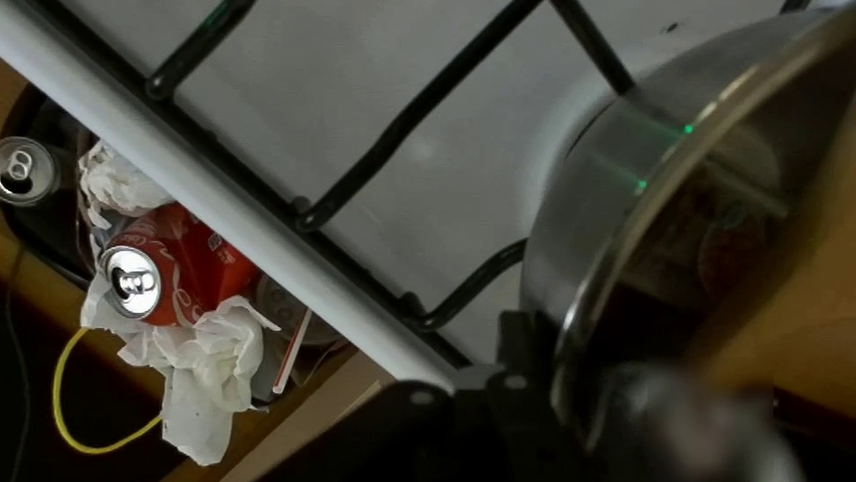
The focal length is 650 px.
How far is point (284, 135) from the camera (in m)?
0.233
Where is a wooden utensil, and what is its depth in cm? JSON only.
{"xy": [815, 333], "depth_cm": 16.3}
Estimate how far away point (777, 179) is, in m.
0.172
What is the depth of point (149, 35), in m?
0.210
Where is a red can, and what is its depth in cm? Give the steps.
Position in the image: (172, 268)
Edges: (120, 231), (211, 309)
Apparent size = √((211 − 120)² + (309 − 231)²) = 120 px
True size ≈ 8.2 cm
Depth = focal length × true size / apparent size = 650 × 8.2 / 120 = 44.4 cm
